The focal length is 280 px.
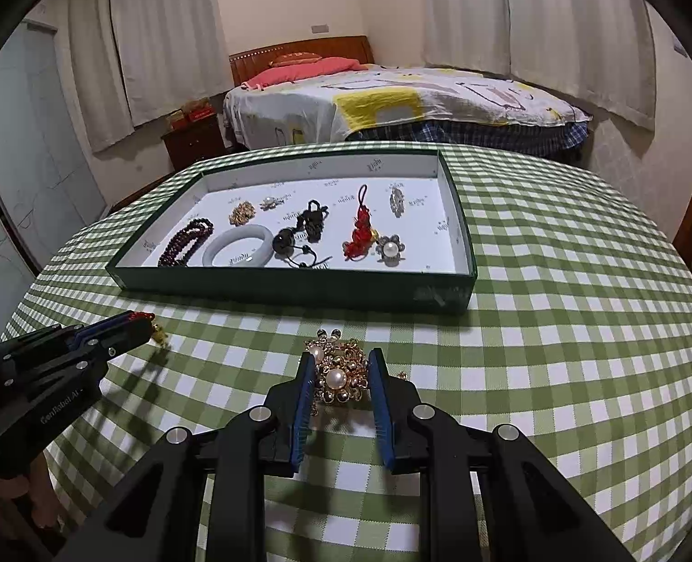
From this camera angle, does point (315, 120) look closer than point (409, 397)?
No

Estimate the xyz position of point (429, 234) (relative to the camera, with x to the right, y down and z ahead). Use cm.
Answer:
(7.1, -4.0, 23.0)

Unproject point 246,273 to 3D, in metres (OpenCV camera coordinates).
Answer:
(-0.064, -0.005, 0.173)

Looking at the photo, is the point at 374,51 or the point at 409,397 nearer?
the point at 409,397

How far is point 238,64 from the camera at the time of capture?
1.729m

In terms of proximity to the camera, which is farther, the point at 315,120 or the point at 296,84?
the point at 296,84

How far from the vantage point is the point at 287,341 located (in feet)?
0.564

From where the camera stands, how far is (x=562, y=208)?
0.251m

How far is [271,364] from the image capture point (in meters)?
0.161

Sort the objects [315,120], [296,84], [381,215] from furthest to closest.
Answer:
[296,84] > [315,120] > [381,215]

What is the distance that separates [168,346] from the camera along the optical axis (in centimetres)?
17.8

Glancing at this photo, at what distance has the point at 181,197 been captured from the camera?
322mm

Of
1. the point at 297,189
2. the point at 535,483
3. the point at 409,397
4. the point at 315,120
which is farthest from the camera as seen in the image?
the point at 315,120

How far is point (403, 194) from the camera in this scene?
28.4 centimetres

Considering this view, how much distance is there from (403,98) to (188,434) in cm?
68.4

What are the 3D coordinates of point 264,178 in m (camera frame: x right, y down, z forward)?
(-0.109, -0.139, 0.349)

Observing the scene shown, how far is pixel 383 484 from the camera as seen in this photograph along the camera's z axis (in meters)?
0.105

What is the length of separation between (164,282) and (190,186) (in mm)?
204

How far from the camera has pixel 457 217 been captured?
0.201 m

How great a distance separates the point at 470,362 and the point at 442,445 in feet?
0.323

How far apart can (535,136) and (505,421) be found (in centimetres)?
111.6

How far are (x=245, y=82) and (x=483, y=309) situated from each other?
2400mm

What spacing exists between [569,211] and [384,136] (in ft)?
1.430
